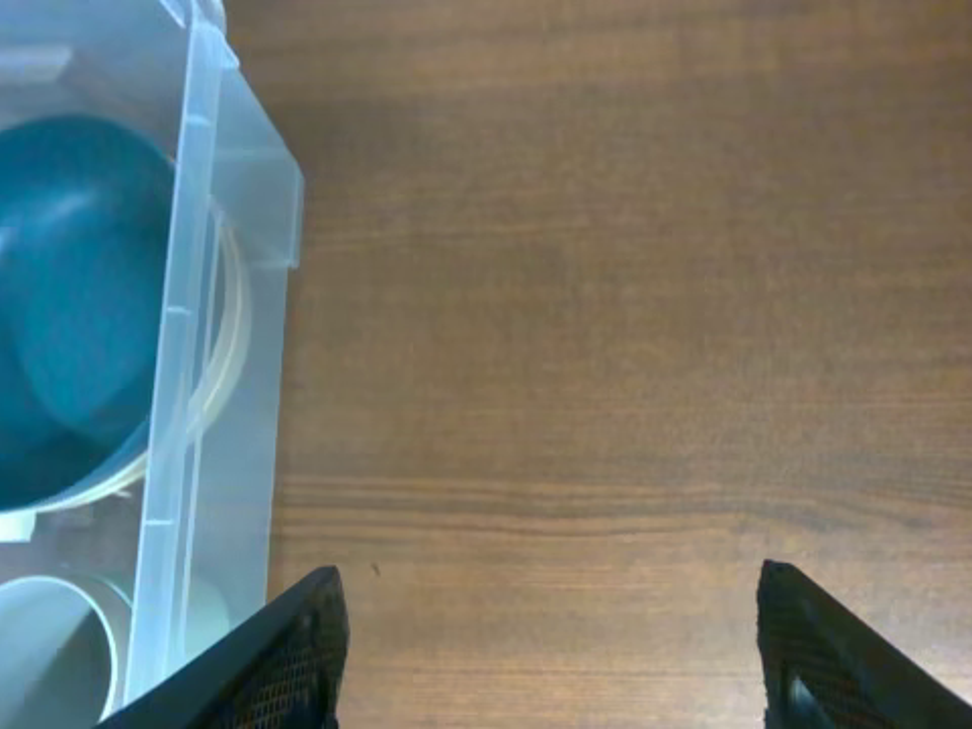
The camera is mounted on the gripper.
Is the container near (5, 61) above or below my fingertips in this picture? In the picture, the container near (5, 61) is above the fingertips.
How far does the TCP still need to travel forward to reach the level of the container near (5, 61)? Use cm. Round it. I'd say 28 centimetres.
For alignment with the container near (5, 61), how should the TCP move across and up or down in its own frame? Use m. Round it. It's 0.27 metres left and 0.07 metres up in the gripper's frame.
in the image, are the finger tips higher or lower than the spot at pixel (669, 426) The finger tips are lower in the image.
